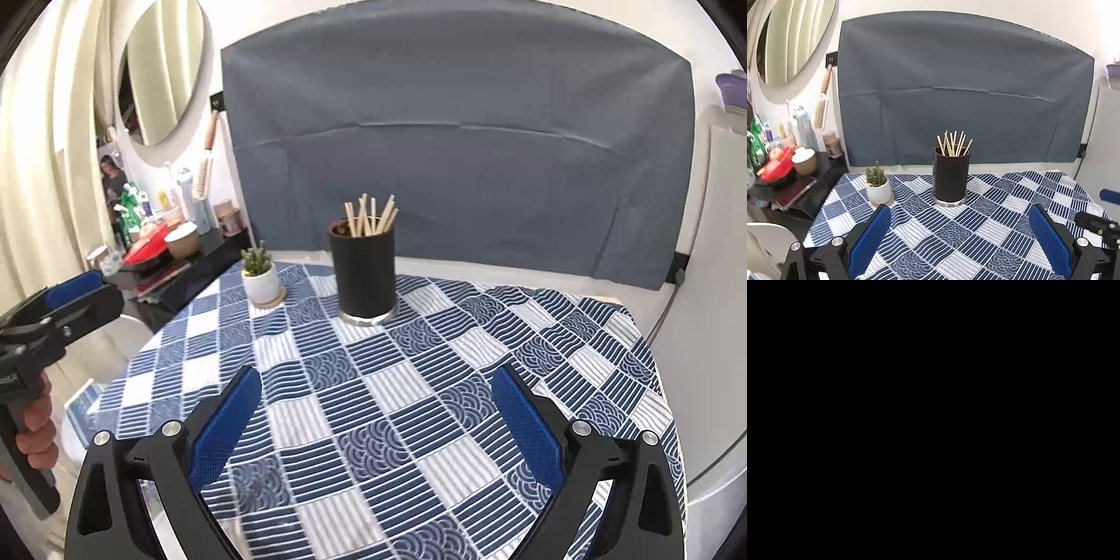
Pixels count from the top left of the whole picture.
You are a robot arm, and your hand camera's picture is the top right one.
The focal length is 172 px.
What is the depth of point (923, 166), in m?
0.707
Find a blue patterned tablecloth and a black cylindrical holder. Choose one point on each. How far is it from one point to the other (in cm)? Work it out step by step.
Blue patterned tablecloth: pixel (960, 255), depth ~ 35.1 cm
Black cylindrical holder: pixel (950, 177), depth ~ 46.9 cm
Gap in the image plane ~ 17.2 cm
Depth gap = 46.9 - 35.1 = 11.8 cm
Straight-line distance = sqrt(gap in the image plane**2 + depth gap**2) = sqrt(17.2**2 + 11.8**2) = 20.9 cm
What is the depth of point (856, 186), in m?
0.535
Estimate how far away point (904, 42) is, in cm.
47.9
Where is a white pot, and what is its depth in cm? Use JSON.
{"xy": [878, 184], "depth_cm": 45.2}
